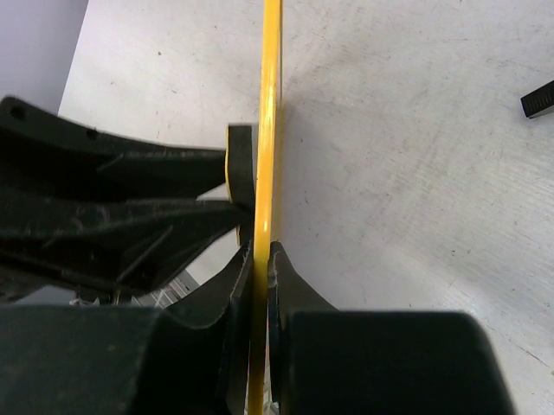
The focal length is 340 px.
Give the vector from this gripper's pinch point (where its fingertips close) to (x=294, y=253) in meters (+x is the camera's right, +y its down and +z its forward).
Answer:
(0.023, 0.022, 0.169)

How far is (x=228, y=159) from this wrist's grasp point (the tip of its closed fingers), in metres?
0.044

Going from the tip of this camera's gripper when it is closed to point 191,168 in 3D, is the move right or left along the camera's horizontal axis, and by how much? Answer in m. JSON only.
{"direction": "left", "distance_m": 0.040}

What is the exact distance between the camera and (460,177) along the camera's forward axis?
0.240 metres

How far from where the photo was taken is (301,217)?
31.5 centimetres

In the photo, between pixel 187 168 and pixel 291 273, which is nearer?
pixel 291 273

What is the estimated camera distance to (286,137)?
1.075 feet

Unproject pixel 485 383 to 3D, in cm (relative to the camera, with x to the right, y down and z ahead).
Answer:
(1.9, 1.6, 3.0)

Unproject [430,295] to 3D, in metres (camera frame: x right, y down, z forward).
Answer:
(0.113, 0.061, 0.248)

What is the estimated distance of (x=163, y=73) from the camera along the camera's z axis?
1.458 feet

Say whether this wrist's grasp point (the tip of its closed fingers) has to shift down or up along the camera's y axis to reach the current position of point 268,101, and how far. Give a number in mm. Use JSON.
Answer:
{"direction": "up", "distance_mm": 56}

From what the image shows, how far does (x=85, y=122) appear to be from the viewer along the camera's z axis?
22.33 inches

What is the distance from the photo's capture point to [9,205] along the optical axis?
13.9 centimetres

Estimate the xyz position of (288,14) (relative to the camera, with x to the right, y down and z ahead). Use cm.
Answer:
(1.1, -19.5, 33.0)

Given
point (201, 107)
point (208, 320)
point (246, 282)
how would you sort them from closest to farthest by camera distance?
1. point (208, 320)
2. point (246, 282)
3. point (201, 107)

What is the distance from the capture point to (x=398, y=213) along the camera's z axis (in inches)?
10.39

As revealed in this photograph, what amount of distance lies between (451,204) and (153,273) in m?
0.206

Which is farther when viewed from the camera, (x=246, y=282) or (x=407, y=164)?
(x=407, y=164)

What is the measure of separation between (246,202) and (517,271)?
0.185 metres

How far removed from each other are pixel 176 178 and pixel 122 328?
0.534 ft

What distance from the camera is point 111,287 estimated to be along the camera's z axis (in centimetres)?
18.0

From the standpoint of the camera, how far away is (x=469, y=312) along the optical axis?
9.20 inches

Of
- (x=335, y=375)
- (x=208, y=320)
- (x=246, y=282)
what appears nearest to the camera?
(x=335, y=375)

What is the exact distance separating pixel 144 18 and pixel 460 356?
56.7cm

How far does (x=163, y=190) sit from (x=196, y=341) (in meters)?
0.160

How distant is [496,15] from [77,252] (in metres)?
0.299
